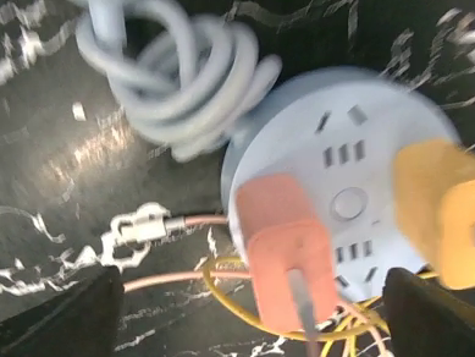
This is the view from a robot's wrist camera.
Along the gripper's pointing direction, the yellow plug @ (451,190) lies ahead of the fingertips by 0.9 inches.
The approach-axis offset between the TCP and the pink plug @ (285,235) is 0.4 inches.
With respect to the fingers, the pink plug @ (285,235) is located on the right.
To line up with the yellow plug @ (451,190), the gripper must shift right.
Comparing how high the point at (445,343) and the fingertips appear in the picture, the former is lower.
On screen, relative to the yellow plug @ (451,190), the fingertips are lower.
